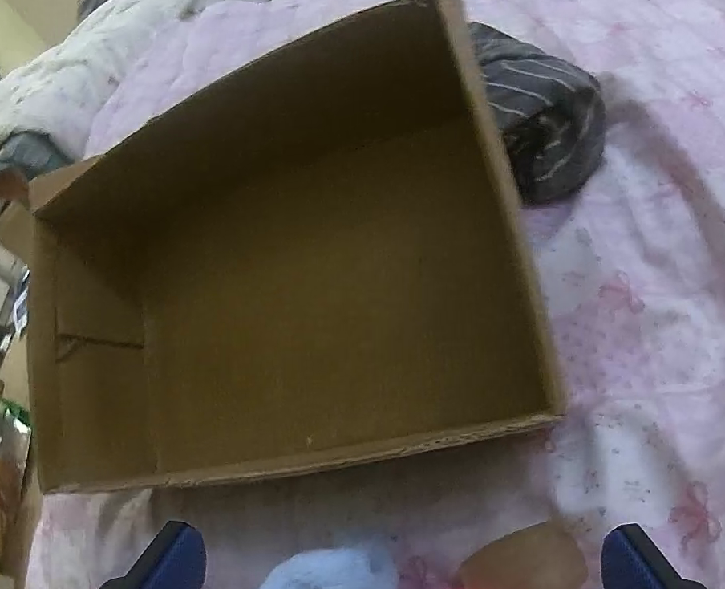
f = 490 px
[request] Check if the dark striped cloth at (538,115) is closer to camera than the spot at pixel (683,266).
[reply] no
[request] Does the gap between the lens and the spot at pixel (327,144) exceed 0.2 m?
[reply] yes
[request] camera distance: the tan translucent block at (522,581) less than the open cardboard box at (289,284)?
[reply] yes
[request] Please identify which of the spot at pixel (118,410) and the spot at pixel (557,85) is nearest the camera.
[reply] The spot at pixel (557,85) is closest.
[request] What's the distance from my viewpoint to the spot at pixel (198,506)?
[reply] The spot at pixel (198,506) sits about 0.262 m away.
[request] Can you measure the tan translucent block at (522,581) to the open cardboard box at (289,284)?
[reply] My estimate is 0.209 m.
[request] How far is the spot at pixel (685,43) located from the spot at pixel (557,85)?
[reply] About 0.179 m.
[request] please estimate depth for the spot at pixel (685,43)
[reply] About 0.307 m from the camera.
